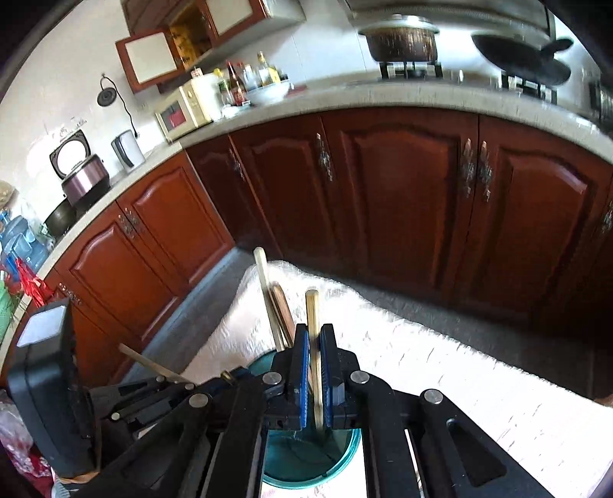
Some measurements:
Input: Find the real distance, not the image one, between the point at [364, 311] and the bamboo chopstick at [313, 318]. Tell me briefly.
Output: It's about 190 mm.
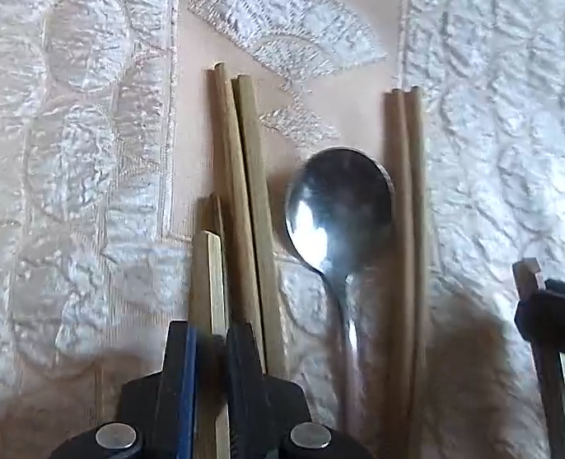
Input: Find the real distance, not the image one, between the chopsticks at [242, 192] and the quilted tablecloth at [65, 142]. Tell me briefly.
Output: It's about 59 mm.
